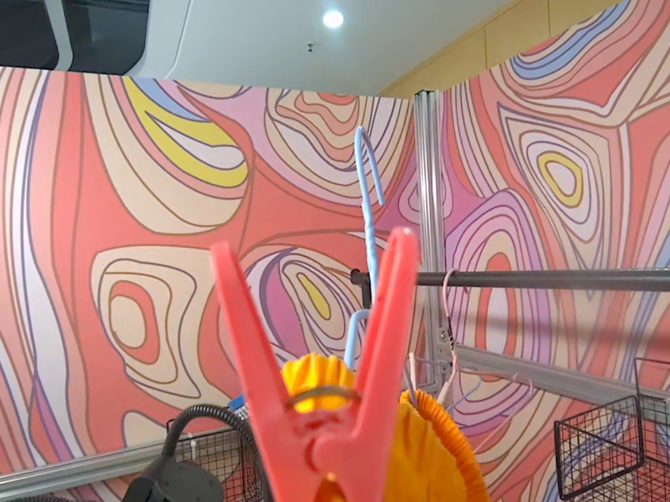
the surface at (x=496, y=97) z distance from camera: 0.857 m
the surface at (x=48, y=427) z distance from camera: 0.720 m
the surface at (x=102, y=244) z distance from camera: 0.755 m
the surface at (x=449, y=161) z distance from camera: 0.967 m
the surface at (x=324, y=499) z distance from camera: 0.077 m
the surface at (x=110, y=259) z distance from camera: 0.760 m
